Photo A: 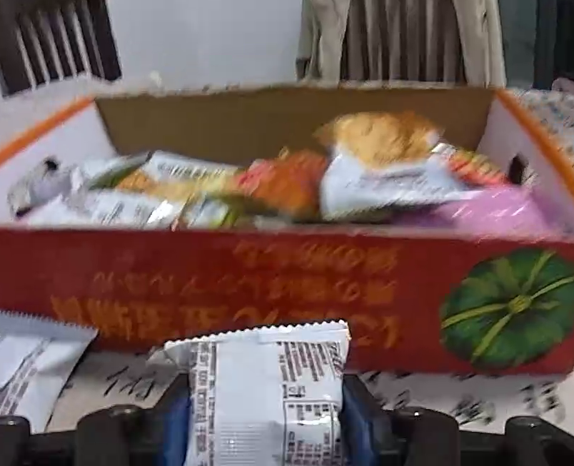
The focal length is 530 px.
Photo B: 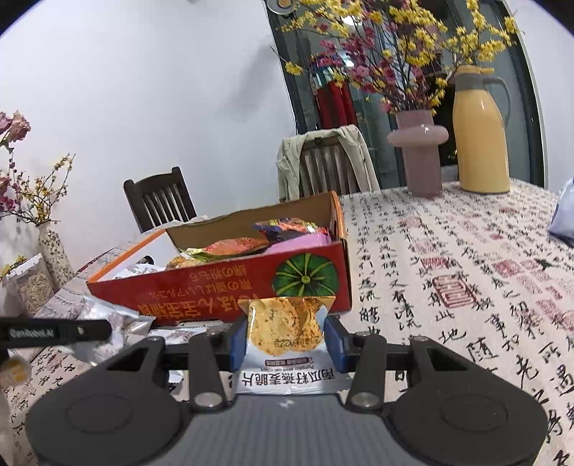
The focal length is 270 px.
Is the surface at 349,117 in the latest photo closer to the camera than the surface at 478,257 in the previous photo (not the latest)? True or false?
False
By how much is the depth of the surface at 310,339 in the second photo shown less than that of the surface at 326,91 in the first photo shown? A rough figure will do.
256 mm
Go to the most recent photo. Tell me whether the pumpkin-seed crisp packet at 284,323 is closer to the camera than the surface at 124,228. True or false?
True
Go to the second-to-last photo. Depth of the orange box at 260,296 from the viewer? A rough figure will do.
Roughly 200 mm
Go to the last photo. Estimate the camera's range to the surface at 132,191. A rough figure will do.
Roughly 928 mm
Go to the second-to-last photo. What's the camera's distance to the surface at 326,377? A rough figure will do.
Roughly 121 mm
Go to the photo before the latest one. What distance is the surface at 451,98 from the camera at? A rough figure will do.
Roughly 363 mm
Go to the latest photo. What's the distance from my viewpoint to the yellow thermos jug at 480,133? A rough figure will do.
Roughly 428 mm
